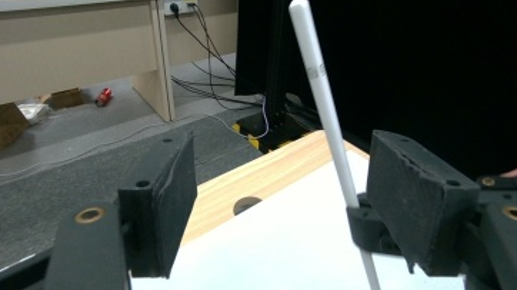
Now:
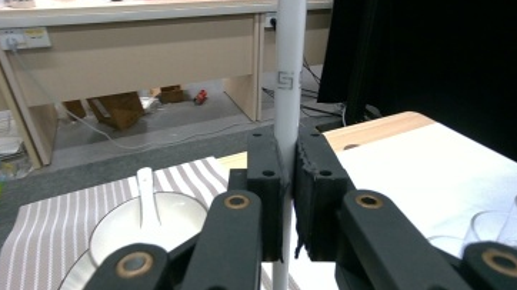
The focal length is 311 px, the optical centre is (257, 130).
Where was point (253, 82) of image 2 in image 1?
[160, 78]
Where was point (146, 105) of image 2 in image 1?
[31, 114]
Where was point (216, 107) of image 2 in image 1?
[123, 108]
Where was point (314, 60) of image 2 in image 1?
[227, 49]
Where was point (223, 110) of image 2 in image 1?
[131, 111]
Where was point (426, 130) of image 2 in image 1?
[337, 163]
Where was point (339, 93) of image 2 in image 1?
[256, 83]
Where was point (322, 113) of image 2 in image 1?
[242, 104]
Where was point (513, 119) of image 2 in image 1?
[426, 108]
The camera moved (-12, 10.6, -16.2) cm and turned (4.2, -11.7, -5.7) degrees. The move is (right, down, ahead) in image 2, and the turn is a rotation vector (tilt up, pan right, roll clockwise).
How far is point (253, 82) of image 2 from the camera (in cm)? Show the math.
In image 1: (160, 78)
Lens distortion: small
Corrected for the turn = (160, 78) rotated by (-4.2, 11.7, 5.7) degrees = (231, 97)
Disparity in x = 231 - 253 = -22 px
Pixels from centre = 231 - 257 = -26 px
Depth = (focal length · move right - pixels from centre · move ahead) / disparity = (311 · (-12) - (-26) · (-16.2)) / (-22) = (-3732 - 421.2) / (-22) = -4153.2 / (-22) = 188.8 cm
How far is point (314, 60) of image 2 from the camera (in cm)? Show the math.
In image 1: (227, 49)
Lens distortion: small
Corrected for the turn = (227, 49) rotated by (-4.2, 11.7, 5.7) degrees = (298, 73)
Disparity in x = 298 - 314 = -16 px
Pixels from centre = 298 - 257 = 41 px
Depth = (focal length · move right - pixels from centre · move ahead) / disparity = (311 · (-12) - 41 · (-16.2)) / (-16) = (-3732 - (-664.2)) / (-16) = -3067.8 / (-16) = 191.7 cm
